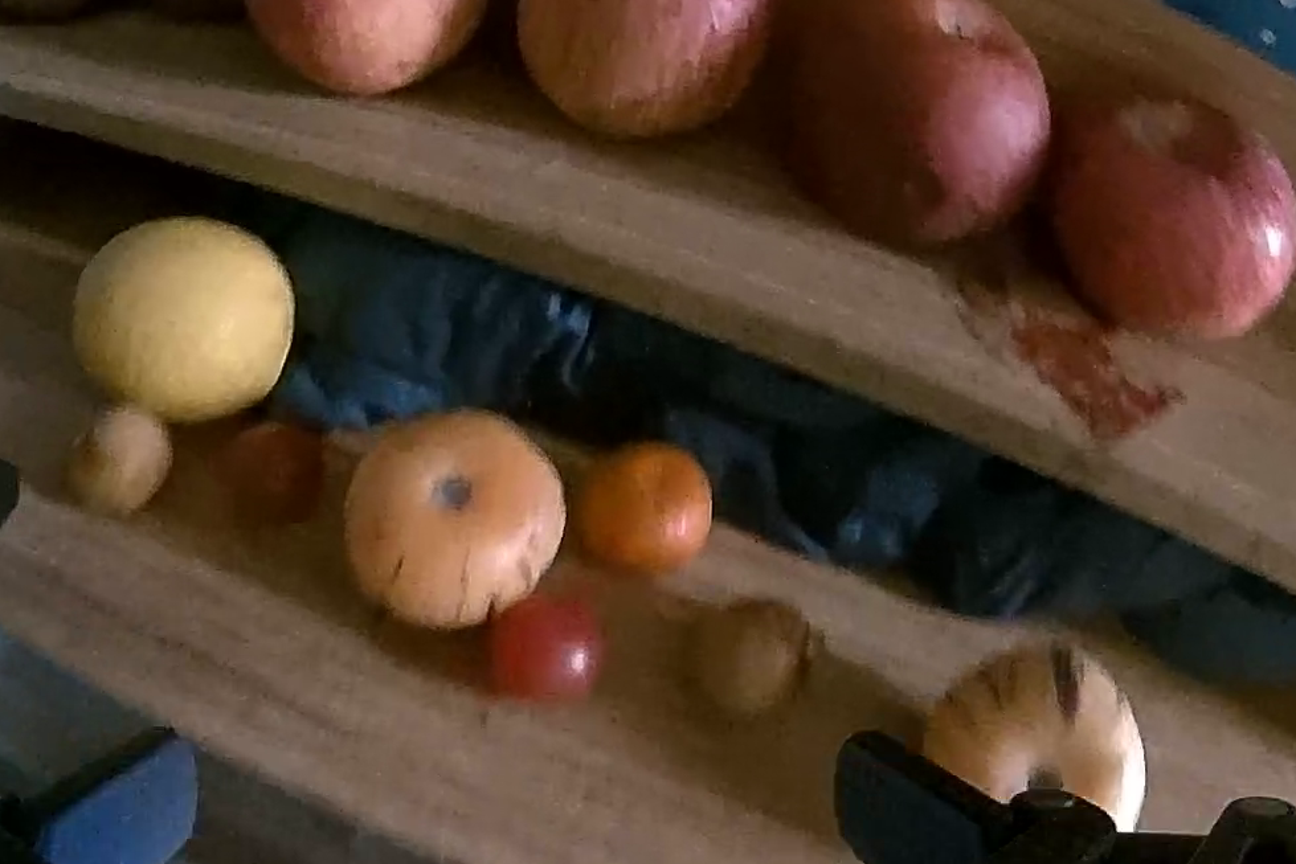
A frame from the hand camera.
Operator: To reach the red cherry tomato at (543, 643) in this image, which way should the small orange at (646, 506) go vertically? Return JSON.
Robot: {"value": "down"}
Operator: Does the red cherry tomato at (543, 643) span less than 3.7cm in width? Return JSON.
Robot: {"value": true}
